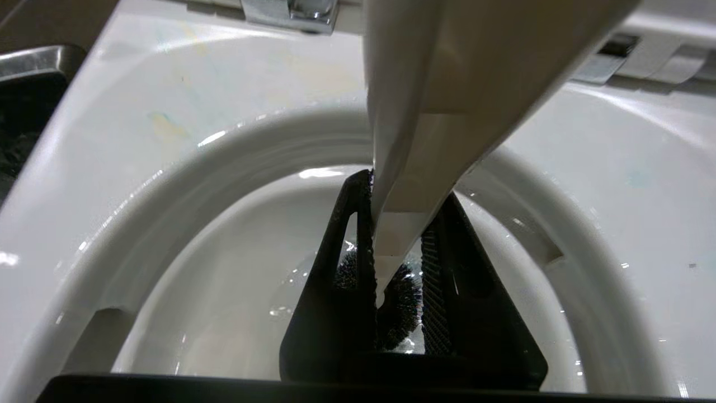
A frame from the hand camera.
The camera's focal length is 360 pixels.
farther from viewpoint pixel 183,350 vs pixel 480,360: Pixel 183,350.
pixel 292,367 depth: 6.7 centimetres.
distance camera to pixel 112,61: 21.6 centimetres.
pixel 195,228 distance to camera: 23.3 centimetres.
pixel 277,309 distance to camera: 29.9 centimetres.
pixel 221,94 depth value: 20.9 centimetres.
